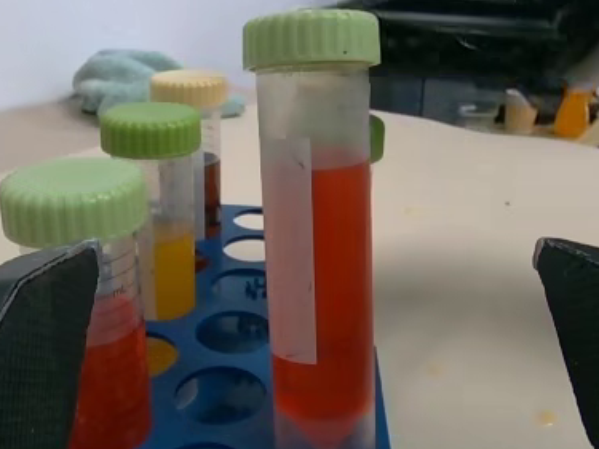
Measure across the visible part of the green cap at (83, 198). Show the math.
True size ≈ 3.2 cm
Opposite edges: (1, 208), (146, 192)
Size in pixels = √((146 − 1)² + (208 − 192)²) = 146 px
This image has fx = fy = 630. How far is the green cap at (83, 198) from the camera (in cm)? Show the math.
Depth = focal length × true size / size in pixels = 630 × 3.2 / 146 = 13.8 cm
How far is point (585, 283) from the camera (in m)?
0.085
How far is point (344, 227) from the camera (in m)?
0.152
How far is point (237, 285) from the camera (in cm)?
26.2
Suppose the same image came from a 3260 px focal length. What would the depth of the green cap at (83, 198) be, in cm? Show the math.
Depth = focal length × true size / size in pixels = 3260 × 3.2 / 146 = 71.5 cm
